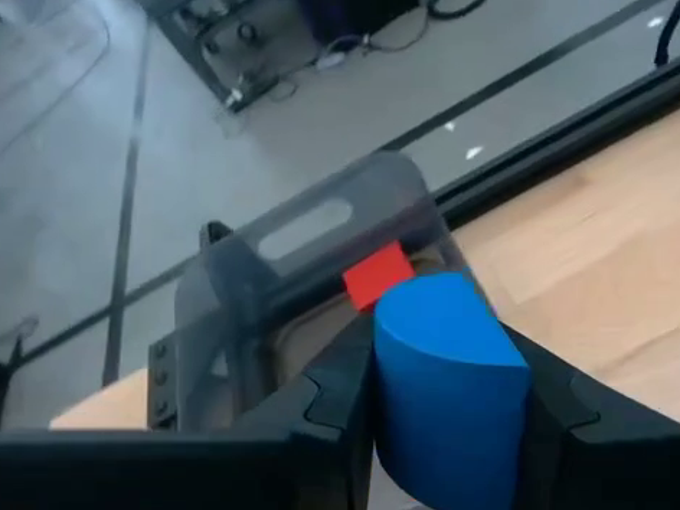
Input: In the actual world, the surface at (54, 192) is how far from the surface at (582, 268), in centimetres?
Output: 303 centimetres.
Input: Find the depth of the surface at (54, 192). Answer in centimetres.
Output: 271 centimetres.
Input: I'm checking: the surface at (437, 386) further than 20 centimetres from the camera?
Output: No.
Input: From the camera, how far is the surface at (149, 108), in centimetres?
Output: 280 centimetres.
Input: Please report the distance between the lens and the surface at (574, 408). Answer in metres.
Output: 0.06 metres.
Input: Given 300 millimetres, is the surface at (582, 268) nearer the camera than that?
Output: Yes.
